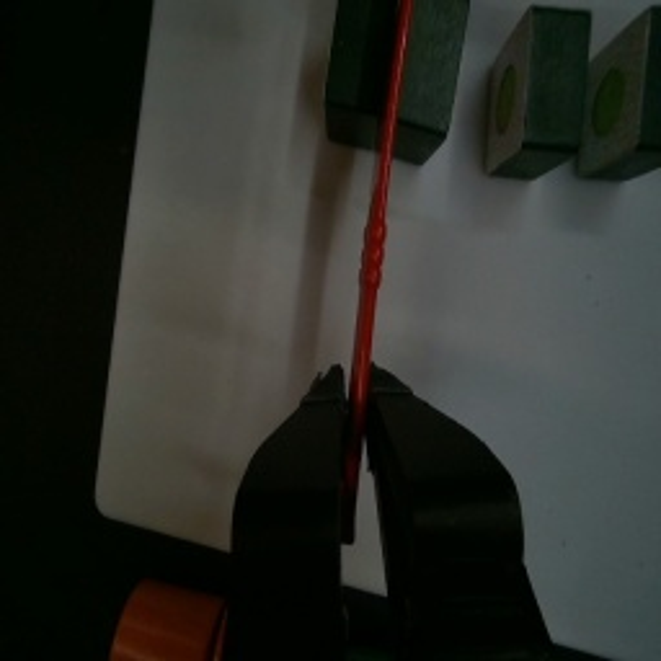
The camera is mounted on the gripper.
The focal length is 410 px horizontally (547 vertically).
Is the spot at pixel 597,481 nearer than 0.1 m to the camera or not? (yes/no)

no

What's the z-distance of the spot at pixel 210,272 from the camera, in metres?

0.195 m

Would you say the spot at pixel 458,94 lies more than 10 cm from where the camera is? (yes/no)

yes

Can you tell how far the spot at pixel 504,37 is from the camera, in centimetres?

18.8 cm

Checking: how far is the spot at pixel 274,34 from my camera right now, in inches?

7.5 in

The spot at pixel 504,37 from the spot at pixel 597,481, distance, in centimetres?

16.5 cm

